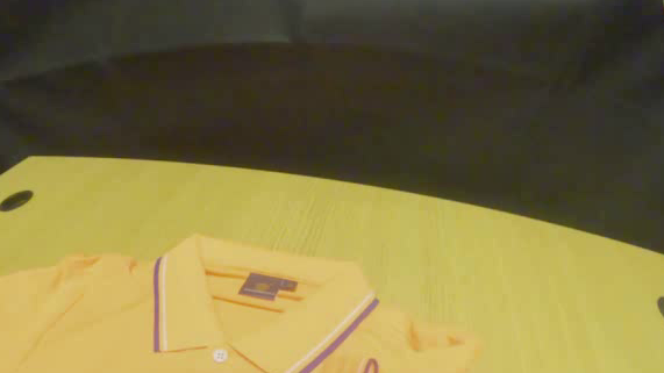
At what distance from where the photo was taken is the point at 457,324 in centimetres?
25.3

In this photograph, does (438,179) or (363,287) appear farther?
(438,179)

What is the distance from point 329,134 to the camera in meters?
0.449

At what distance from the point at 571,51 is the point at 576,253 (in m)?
0.280

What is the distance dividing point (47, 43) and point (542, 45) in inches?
27.53

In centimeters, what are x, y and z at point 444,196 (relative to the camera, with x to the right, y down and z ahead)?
(14.3, 1.0, 46.0)

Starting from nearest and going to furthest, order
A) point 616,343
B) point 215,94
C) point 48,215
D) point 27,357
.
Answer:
point 27,357
point 616,343
point 48,215
point 215,94

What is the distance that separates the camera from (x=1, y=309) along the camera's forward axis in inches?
8.12

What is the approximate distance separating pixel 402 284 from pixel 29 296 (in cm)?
32.4

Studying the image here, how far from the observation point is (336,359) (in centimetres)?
21.2

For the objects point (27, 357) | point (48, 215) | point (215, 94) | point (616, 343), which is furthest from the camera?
point (215, 94)

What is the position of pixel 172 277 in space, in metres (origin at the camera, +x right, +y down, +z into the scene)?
(-0.122, 0.074, 0.258)

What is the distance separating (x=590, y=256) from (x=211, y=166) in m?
0.491

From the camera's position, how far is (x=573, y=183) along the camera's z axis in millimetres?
422

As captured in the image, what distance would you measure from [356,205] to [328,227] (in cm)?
5.8

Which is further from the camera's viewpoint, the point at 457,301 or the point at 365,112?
the point at 365,112

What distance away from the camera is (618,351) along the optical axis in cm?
22.9

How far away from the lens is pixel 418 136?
43.6 centimetres

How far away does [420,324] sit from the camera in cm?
24.9

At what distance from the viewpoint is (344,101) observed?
16.93 inches

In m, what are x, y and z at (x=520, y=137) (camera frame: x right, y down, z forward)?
(0.228, -0.081, 0.415)

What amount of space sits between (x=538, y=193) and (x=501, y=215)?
0.074 m

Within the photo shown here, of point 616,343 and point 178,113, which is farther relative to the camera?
point 178,113
